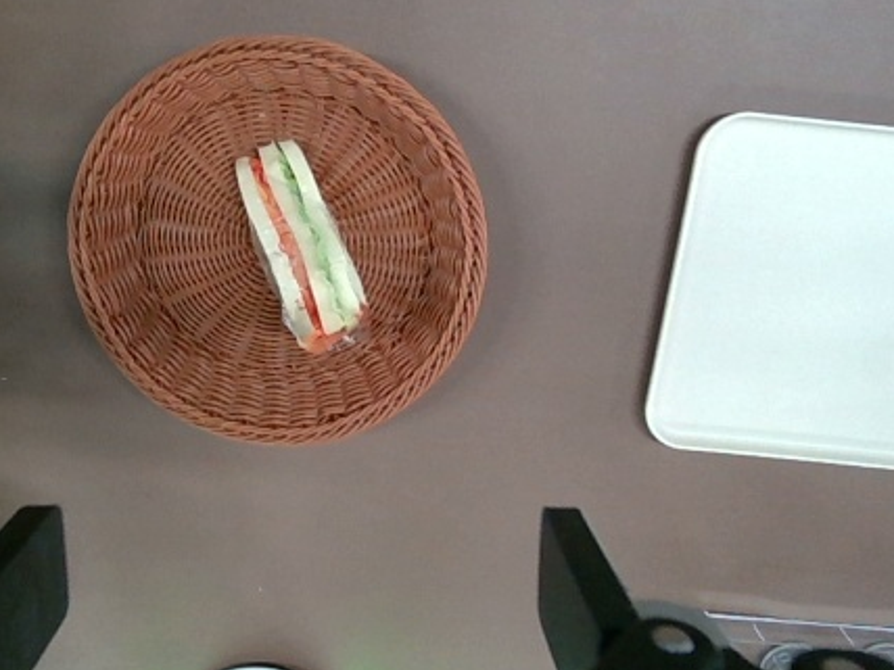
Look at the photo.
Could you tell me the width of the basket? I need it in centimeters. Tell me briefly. Close to 29 cm.
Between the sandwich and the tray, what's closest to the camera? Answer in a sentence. That would be the sandwich.
